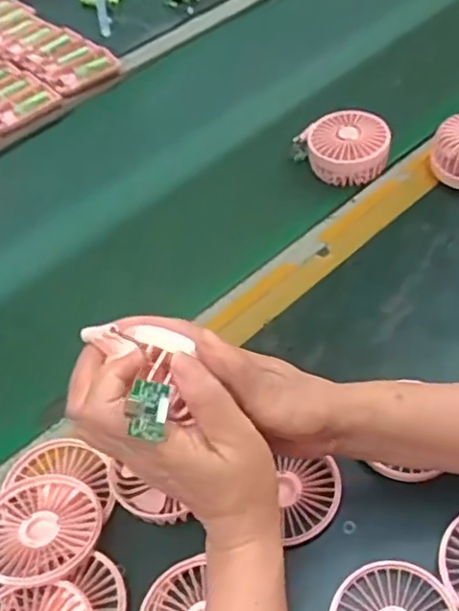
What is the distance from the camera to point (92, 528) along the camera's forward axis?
0.461 m

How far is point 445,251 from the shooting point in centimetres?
59.6

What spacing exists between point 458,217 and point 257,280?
21.5 centimetres

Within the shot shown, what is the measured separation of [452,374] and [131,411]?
323 mm

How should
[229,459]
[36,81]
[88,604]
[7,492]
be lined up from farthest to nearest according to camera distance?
[36,81], [7,492], [88,604], [229,459]

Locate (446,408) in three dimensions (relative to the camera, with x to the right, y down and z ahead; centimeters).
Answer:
(14.2, 6.7, 38.8)

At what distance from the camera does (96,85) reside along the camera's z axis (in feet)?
2.906

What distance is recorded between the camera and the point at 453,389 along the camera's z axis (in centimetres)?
39.7

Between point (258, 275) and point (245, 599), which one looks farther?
point (258, 275)

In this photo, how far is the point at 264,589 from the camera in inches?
13.28

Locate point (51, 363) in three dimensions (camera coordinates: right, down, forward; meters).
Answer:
(-0.185, 0.063, 0.668)

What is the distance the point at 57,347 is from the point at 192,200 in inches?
9.64

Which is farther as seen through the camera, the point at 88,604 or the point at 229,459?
the point at 88,604

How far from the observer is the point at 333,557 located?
0.435 meters

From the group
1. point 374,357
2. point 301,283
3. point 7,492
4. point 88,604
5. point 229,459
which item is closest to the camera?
point 229,459

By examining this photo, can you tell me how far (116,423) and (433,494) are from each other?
26.3cm

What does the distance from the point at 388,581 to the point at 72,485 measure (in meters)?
0.252

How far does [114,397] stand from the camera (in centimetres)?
33.1

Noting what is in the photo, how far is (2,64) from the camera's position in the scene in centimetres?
91.9

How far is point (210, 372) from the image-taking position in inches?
13.52

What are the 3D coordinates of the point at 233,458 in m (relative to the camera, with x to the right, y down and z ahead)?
(0.003, 0.085, 0.335)

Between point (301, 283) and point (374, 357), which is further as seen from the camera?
point (301, 283)
